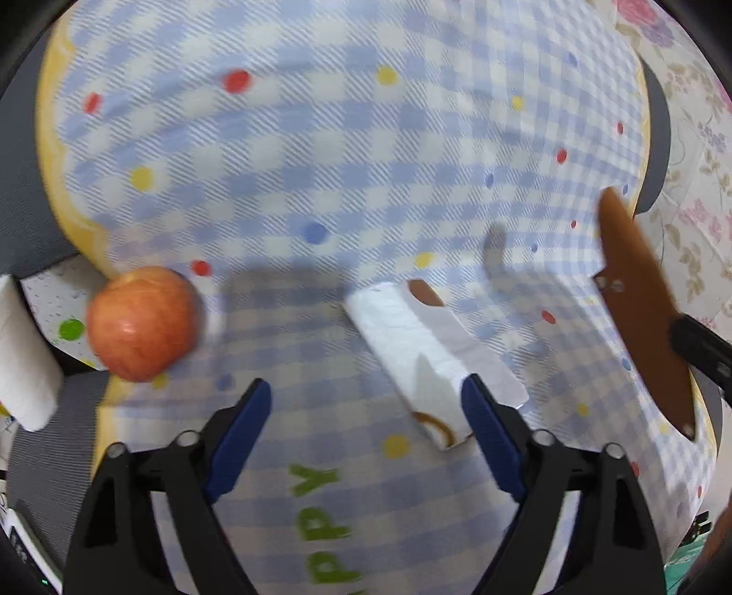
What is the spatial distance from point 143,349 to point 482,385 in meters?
0.172

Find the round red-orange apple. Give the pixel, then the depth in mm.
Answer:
(142, 323), 120 mm

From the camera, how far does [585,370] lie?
161 mm

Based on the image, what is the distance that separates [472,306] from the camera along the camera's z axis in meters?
0.212

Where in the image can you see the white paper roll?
(23, 362)

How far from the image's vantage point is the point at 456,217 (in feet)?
0.635

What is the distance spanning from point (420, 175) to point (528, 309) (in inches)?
5.36

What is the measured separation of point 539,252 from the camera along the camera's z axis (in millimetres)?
248

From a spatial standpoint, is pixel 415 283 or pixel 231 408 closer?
pixel 231 408

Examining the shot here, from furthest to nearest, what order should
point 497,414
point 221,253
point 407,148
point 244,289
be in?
1. point 244,289
2. point 221,253
3. point 407,148
4. point 497,414

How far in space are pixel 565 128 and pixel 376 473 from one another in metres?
0.289

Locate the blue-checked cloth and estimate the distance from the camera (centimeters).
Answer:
(348,151), 13.2 centimeters

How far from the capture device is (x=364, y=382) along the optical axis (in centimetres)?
15.4

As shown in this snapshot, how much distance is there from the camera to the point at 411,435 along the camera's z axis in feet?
0.430

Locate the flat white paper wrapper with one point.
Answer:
[425, 352]

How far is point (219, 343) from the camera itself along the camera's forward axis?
178mm

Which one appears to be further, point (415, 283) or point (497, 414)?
point (415, 283)

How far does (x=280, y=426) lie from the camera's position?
13.6 centimetres

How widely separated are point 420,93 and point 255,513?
23.2cm

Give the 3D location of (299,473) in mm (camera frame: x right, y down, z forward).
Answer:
(-32, 80, 119)

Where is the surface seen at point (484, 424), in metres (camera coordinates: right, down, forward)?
(0.043, 0.041, 0.089)
